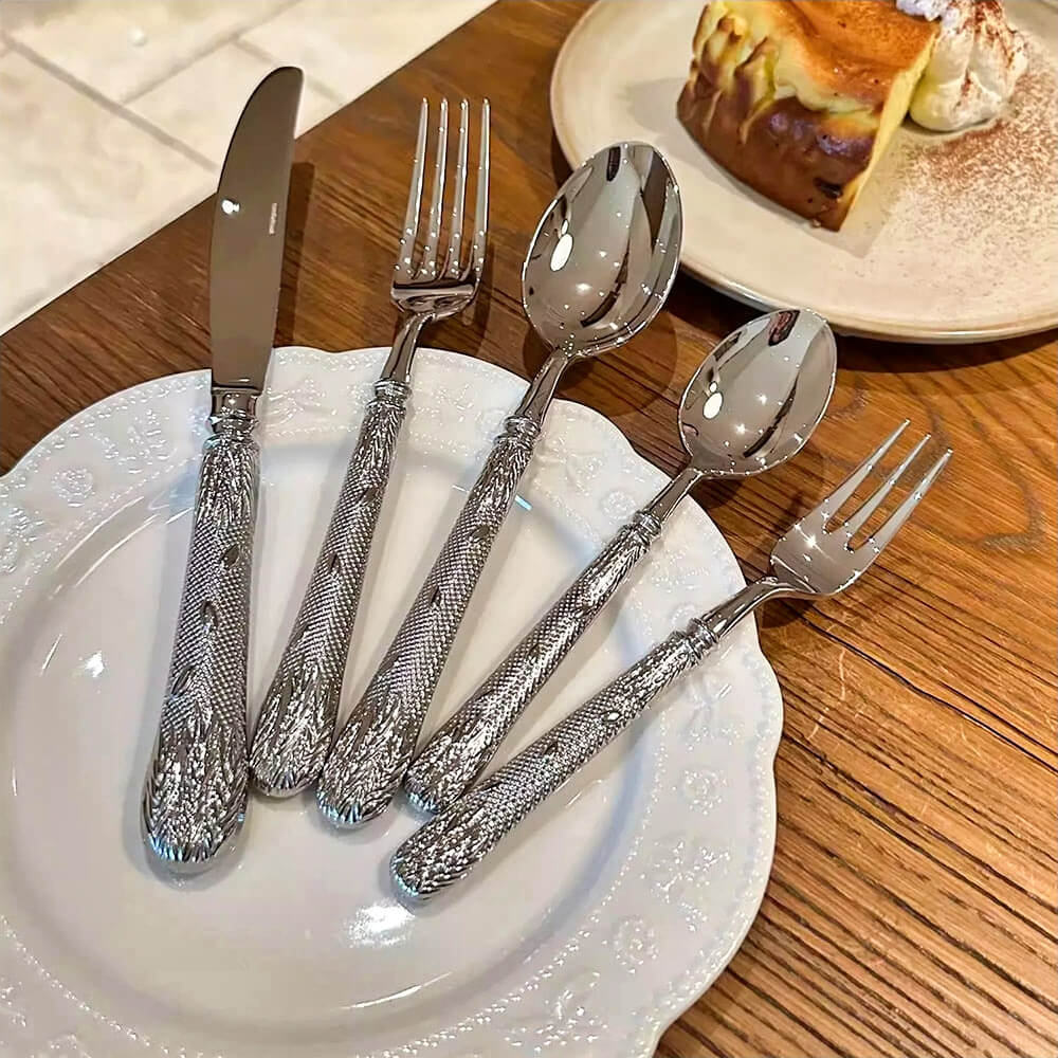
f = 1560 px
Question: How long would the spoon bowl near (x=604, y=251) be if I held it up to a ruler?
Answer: That's around 0.066 m.

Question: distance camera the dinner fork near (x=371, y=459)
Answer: Close to 0.410 m.

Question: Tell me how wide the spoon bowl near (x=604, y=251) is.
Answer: Maybe 0.043 m.

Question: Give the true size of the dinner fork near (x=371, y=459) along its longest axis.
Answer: Maybe 0.181 m.

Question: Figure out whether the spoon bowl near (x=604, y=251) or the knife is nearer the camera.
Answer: The knife, by the look of it.

